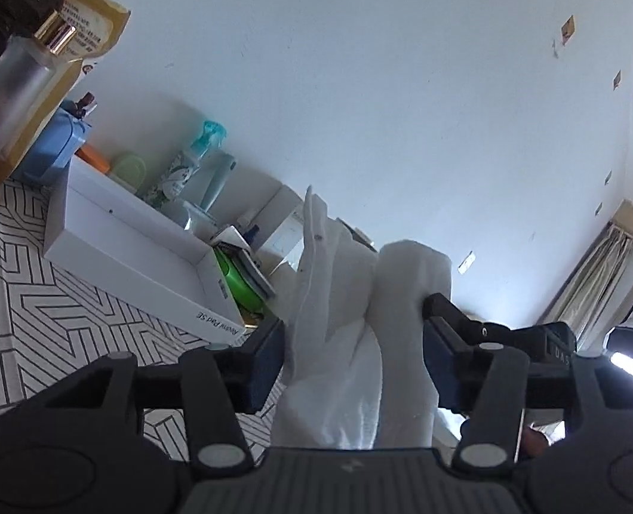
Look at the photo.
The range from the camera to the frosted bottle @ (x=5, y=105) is 12.2 inches.
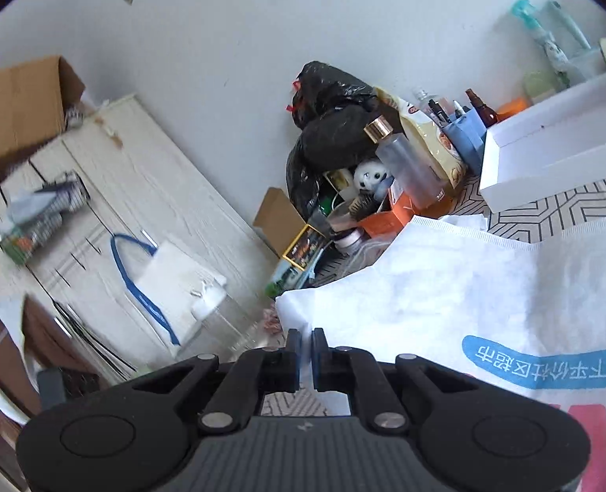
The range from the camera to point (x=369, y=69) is 21.4 inches.
